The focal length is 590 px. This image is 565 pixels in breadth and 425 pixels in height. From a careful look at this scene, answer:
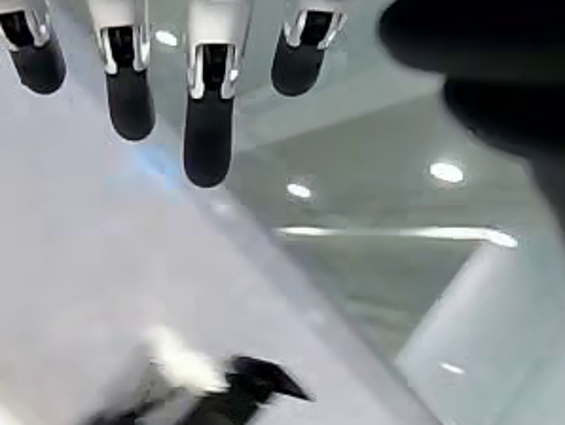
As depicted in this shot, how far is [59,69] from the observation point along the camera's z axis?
157mm

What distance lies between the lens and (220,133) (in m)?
0.167

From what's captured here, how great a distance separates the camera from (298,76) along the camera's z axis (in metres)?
0.164

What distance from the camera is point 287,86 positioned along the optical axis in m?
0.170

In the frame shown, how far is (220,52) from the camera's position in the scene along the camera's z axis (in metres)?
0.147

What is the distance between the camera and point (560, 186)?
0.244 feet
